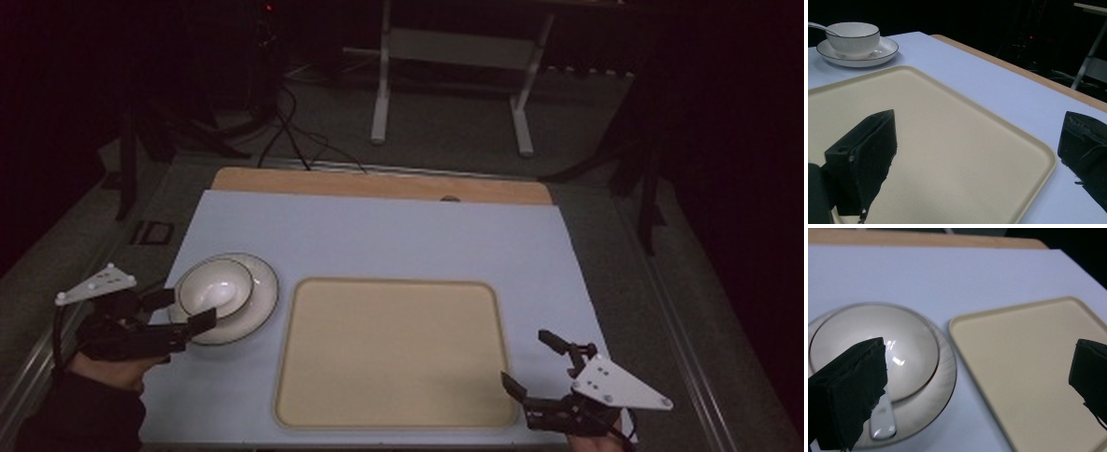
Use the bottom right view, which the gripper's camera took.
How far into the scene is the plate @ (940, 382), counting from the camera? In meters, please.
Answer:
0.243 m
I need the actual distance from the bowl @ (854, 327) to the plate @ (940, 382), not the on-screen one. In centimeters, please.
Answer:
11.4 cm
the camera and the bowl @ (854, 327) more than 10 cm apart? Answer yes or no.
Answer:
Yes
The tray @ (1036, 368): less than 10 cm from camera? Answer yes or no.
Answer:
No
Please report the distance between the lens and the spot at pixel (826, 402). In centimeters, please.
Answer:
5.8 cm
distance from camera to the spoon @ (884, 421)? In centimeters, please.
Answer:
19.9 cm
